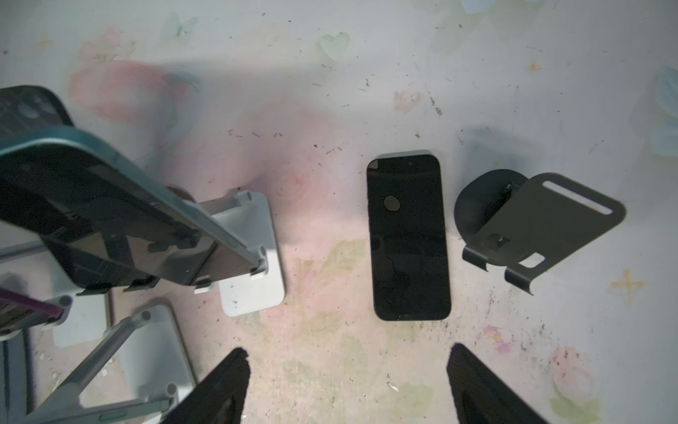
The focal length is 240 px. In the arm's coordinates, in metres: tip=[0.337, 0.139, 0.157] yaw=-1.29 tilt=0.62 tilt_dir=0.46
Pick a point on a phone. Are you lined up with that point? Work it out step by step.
Phone: at (410, 274)
Spot straight below the gripper: (361, 298)
Gap right in the picture ≈ 0.048 m
Gap up in the picture ≈ 0.022 m
Picture right, in the arm's axes = (cos(yaw), sin(yaw)) = (cos(-1.29), sin(-1.29)) = (0.277, -0.961)
Picture up, in the arm's axes = (-sin(yaw), cos(yaw)) = (0.961, 0.277)
Move = gap right × picture right + gap up × picture up = 0.048 × (0.277, -0.961) + 0.022 × (0.961, 0.277) = (0.034, -0.040) m
Target = tip + move = (0.337, 0.139) + (0.034, -0.040) = (0.371, 0.099) m
Length of the move = √(0.034² + (-0.040)²) = 0.052 m
Lined up (within 0.02 m)? 0.052 ≥ 0.02, so no
